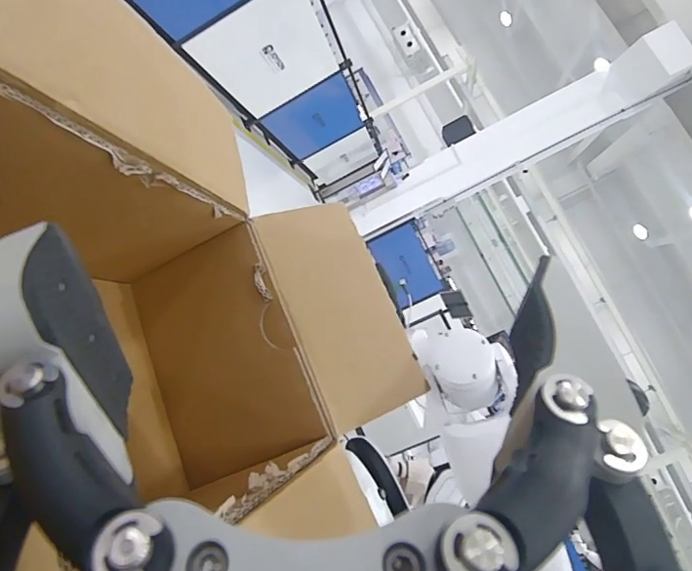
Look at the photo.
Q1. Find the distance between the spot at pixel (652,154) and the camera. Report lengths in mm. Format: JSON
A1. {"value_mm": 5488}

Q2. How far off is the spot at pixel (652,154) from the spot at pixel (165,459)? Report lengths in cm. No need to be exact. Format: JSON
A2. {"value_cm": 649}

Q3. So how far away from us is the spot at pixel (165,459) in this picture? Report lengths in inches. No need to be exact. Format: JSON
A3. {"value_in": 18}

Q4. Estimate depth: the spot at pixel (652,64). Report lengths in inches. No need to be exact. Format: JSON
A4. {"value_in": 168}

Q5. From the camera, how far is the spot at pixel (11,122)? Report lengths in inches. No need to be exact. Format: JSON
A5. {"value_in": 9}

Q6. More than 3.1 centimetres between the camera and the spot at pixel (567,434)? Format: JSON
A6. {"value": true}

